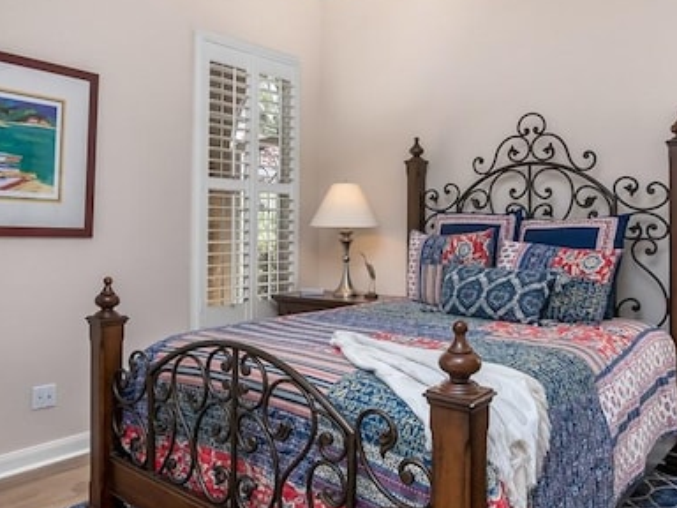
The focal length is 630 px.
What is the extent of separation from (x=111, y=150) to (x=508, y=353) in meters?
2.38

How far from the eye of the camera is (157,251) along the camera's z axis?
365cm

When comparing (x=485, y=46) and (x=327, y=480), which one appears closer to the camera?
(x=327, y=480)

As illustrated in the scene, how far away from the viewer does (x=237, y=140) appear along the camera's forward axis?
159 inches

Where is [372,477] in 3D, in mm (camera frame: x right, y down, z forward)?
(84, 548, 1594)

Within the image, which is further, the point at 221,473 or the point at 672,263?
the point at 672,263

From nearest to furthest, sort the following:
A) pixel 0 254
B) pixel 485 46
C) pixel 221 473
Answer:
pixel 221 473 → pixel 0 254 → pixel 485 46

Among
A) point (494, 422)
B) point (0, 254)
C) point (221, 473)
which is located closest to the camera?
point (494, 422)

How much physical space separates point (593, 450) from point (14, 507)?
90.2 inches

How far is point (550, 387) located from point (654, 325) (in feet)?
5.24

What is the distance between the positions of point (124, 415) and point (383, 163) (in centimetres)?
254

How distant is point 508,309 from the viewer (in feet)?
9.43

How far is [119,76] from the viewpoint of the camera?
341 centimetres

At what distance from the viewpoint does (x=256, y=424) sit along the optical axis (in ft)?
6.30

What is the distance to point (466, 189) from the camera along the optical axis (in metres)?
3.87

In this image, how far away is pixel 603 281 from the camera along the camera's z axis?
2.87m

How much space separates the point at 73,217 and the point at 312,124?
6.45 ft

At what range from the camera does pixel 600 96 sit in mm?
3336

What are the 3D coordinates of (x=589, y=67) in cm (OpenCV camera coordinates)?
(135, -100, 337)

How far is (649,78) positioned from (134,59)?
107 inches

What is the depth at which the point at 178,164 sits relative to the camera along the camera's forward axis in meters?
3.72

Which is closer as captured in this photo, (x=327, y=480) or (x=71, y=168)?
(x=327, y=480)

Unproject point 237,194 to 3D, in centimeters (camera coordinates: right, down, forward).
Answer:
(-65, -38, 405)
